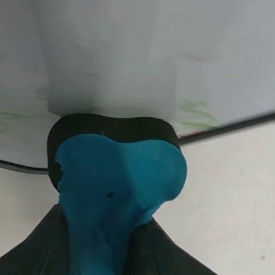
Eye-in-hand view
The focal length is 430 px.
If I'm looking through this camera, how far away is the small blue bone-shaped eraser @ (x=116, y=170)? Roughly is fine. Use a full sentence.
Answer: Relative to the camera, the small blue bone-shaped eraser @ (x=116, y=170) sits at a depth of 4 in.
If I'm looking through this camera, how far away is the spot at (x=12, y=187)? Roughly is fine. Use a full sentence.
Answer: Relative to the camera, the spot at (x=12, y=187) sits at a depth of 7 in.
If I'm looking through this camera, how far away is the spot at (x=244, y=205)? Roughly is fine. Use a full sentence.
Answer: Relative to the camera, the spot at (x=244, y=205) sits at a depth of 10 in.
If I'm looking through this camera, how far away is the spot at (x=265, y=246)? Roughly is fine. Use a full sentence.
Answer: Relative to the camera, the spot at (x=265, y=246) sits at a depth of 12 in.
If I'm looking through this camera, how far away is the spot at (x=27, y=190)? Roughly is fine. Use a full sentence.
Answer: Relative to the camera, the spot at (x=27, y=190) sits at a depth of 7 in.
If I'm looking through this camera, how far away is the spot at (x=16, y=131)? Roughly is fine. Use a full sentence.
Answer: Relative to the camera, the spot at (x=16, y=131) sits at a depth of 6 in.
